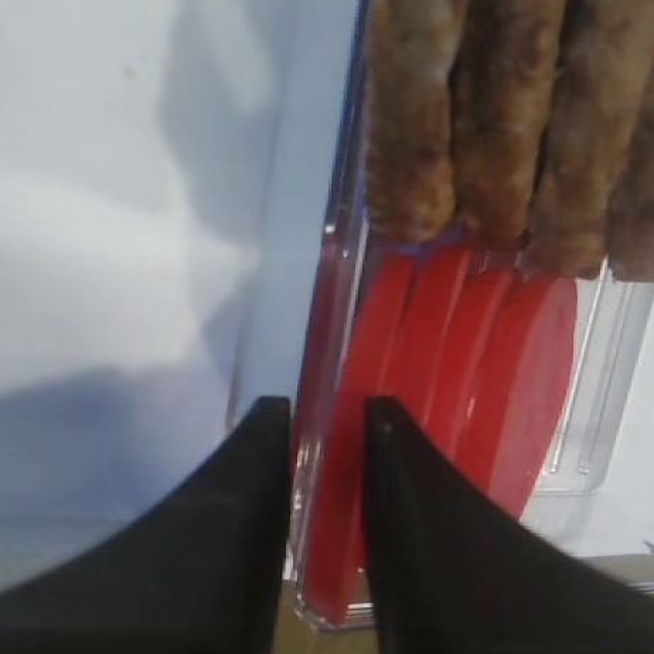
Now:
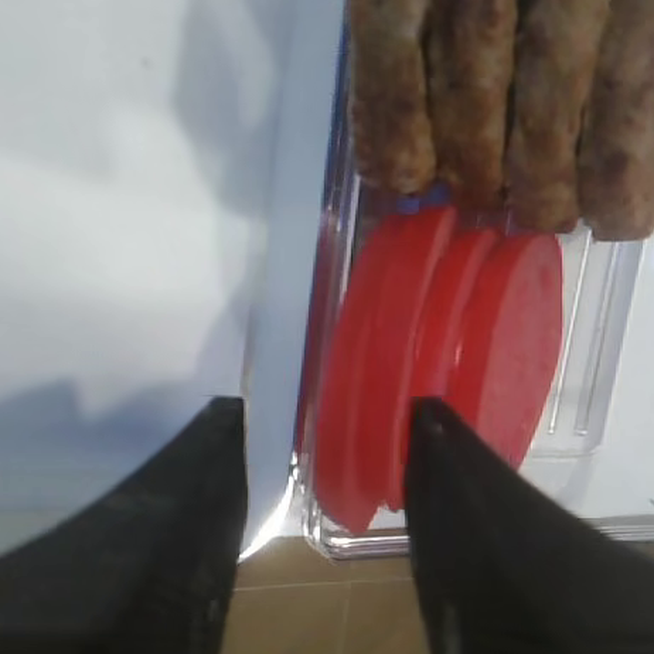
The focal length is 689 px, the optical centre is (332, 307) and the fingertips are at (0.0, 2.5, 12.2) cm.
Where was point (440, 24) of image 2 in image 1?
[472, 60]
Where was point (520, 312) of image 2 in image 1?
[536, 355]
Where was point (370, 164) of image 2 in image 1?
[383, 214]
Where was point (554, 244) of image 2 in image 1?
[572, 286]
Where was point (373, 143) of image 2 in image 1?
[388, 193]
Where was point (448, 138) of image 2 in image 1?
[470, 183]
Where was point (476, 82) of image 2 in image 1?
[508, 127]
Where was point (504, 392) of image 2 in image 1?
[517, 437]
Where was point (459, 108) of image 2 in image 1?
[487, 153]
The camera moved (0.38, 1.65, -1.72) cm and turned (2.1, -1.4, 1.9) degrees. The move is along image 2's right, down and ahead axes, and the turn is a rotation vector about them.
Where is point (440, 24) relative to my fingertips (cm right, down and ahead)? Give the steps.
In image 1: (472, 60)
Lens distortion: small
With the camera's turn undone = (472, 60) rotated by (-2.1, 1.4, -1.9) degrees = (480, 82)
Shift in y = 82 - 24 = 58 px
Pixels from centre = 82 - 307 = -225 px
Depth = (focal length * move down - pixels from centre * move ahead) / shift = (689 * 1.65 - (-225) * (-1.72)) / 58 = (1136.85 - 387) / 58 = 749.85 / 58 = 12.9 cm
Right of the camera = (x - centre x) * depth / focal length = (440 - 332) * 12.9 / 689 = 2.0 cm
Down from the camera = (y - centre y) * depth / focal length = (24 - 307) * 12.9 / 689 = -5.3 cm
From the fingertips = (right, down, depth) - fingertips = (2.0, -5.3, 12.9) - (0.0, 2.5, 12.2) = (2.0, -7.8, 0.7) cm
Would closing now pinch that exact spot? no
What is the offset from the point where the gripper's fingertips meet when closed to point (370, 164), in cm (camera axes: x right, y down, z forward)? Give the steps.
In image 1: (383, 214)
Lens distortion: small
With the camera's turn undone = (383, 214) rotated by (-2.1, 1.4, -1.9) degrees = (397, 238)
Shift in y = 238 - 164 = 74 px
Pixels from centre = 238 - 307 = -69 px
Depth = (focal length * move down - pixels from centre * move ahead) / shift = (689 * 1.65 - (-69) * (-1.72)) / 74 = (1136.85 - 118.68) / 74 = 1018.17 / 74 = 13.8 cm
Right of the camera = (x - centre x) * depth / focal length = (370 - 332) * 13.8 / 689 = 0.8 cm
Down from the camera = (y - centre y) * depth / focal length = (164 - 307) * 13.8 / 689 = -2.9 cm
From the fingertips = (right, down, depth) - fingertips = (0.8, -2.9, 13.8) - (0.0, 2.5, 12.2) = (0.8, -5.4, 1.6) cm
Would closing now pinch that exact spot? no
